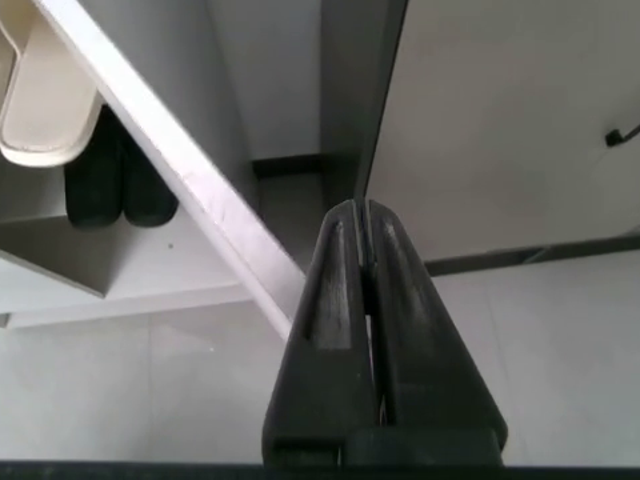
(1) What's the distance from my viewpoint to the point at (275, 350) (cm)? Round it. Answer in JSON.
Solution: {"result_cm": 100}
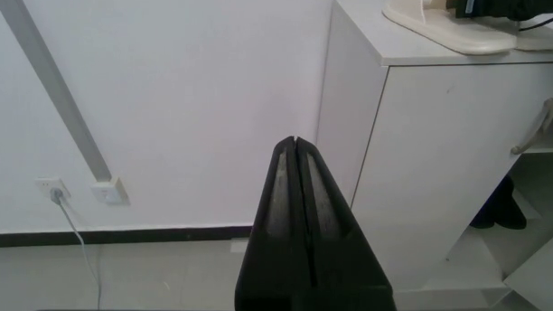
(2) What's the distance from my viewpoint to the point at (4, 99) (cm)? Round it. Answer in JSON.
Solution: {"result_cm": 74}
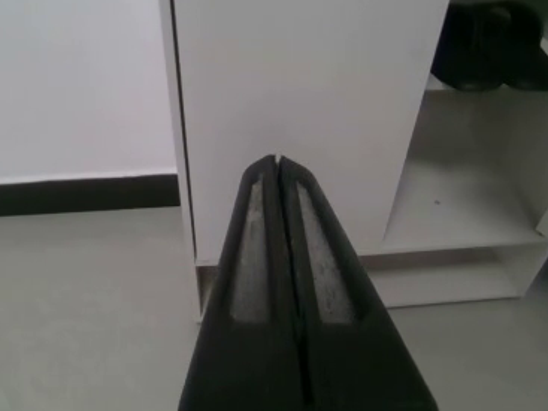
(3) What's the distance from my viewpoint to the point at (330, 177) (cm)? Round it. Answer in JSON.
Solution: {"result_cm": 65}
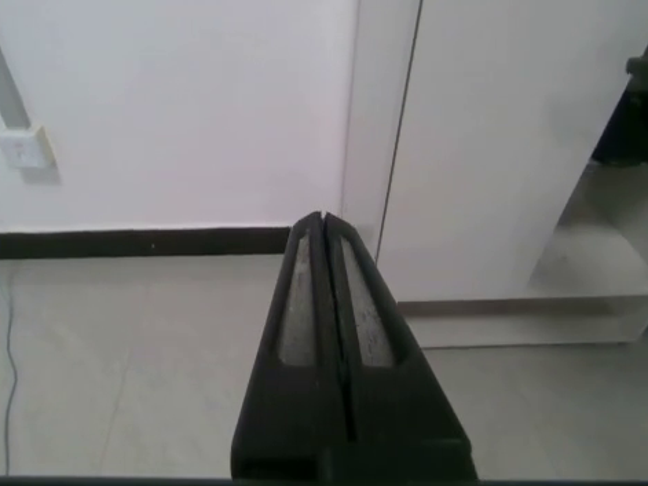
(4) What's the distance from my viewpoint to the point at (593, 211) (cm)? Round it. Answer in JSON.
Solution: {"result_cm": 107}
